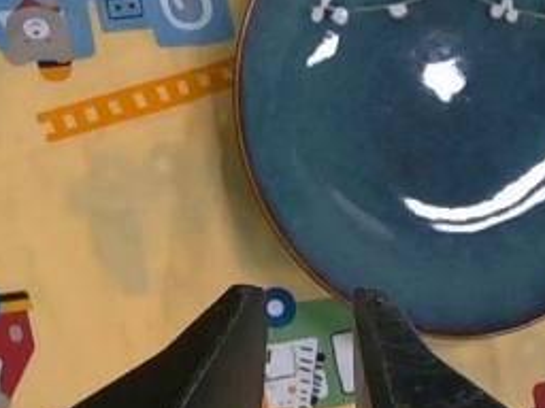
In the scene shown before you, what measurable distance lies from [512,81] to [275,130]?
12.7 cm

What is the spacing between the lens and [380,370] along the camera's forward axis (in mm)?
101

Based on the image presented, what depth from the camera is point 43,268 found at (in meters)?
0.349

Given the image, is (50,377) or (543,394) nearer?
(50,377)

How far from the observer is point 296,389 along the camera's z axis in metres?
0.376

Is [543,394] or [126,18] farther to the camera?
[543,394]

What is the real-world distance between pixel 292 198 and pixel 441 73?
0.100 meters

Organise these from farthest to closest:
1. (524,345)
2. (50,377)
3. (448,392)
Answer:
(524,345) → (50,377) → (448,392)

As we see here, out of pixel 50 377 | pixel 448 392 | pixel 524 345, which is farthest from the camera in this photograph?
pixel 524 345

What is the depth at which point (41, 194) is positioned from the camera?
0.349 meters

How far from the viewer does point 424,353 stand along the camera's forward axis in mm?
106

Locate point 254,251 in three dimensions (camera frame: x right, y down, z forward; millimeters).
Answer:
(-7, 21, 372)

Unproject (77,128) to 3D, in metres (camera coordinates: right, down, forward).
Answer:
(-0.080, -0.031, 0.354)

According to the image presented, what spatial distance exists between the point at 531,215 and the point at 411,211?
0.202 ft

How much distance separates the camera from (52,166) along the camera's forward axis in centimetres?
35.1

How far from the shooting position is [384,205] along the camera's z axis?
0.379 meters

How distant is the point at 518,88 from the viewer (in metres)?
0.400

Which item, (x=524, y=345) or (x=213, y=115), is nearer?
(x=213, y=115)

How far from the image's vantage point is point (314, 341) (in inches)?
14.94

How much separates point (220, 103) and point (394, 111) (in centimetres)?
8.1

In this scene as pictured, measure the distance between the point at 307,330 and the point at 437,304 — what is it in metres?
0.060

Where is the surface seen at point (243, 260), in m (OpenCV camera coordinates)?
(-0.012, 0.025, 0.371)
